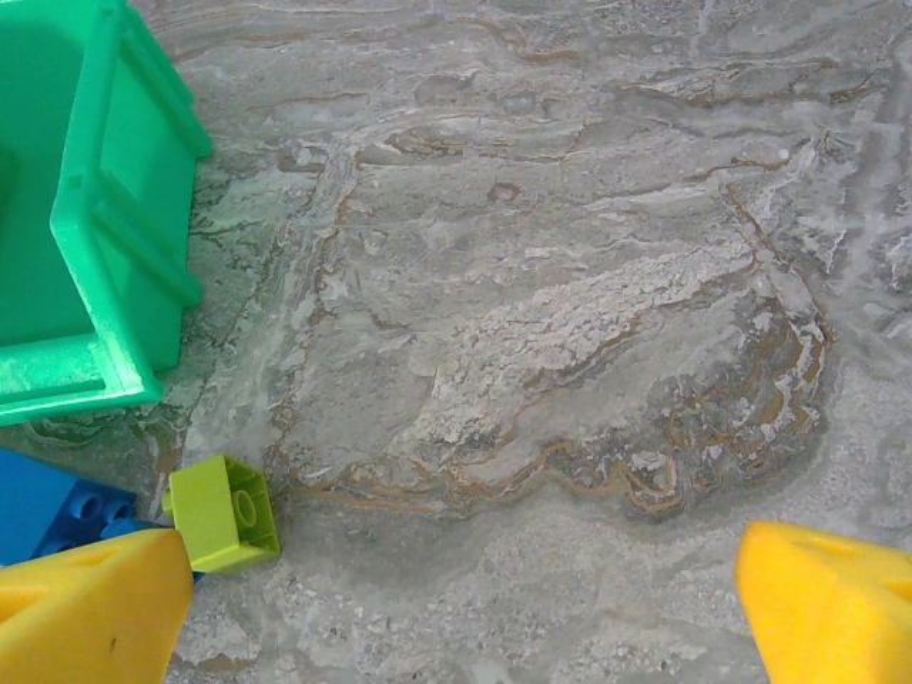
### In the picture from the camera on the wrist, what's the up/down difference between the teal-green bin near (116, 242) and the gripper's direction line, in mm?
up by 22

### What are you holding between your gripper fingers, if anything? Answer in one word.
Nothing

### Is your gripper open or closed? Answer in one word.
Open

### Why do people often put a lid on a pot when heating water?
A lid traps heat so the water boils faster.

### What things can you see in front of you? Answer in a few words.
Green bin, blue brick, lime green brick

